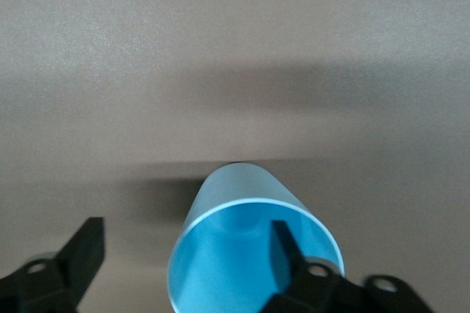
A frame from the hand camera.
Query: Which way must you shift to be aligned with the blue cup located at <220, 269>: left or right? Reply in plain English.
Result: In the photo, the blue cup located at <220, 269> is found to the right of the gripper.
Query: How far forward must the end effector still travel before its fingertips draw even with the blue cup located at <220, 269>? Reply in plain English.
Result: Moving straight along its axis, the tool tip reaches the level of the blue cup located at <220, 269> after 2.6 cm.
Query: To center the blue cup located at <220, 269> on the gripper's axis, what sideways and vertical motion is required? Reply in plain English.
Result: To line the gripper up with the blue cup located at <220, 269> in its own frame, it should move 1.8 cm right and 3.1 cm down.
